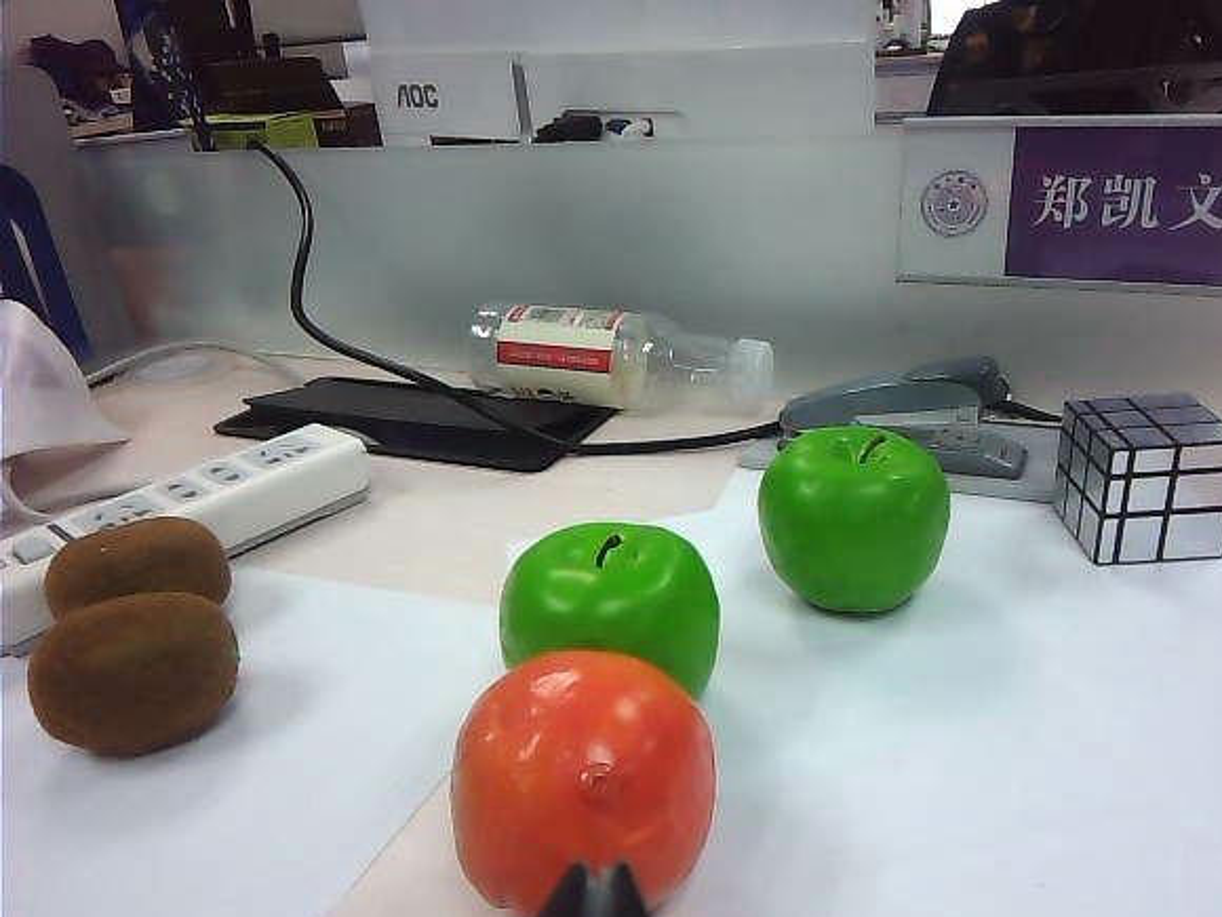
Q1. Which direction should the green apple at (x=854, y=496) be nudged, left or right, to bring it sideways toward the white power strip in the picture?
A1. Left.

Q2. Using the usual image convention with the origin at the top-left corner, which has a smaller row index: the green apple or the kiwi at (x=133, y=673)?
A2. The green apple.

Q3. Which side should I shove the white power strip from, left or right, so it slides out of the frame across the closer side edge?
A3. Right.

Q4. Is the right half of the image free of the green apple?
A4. No.

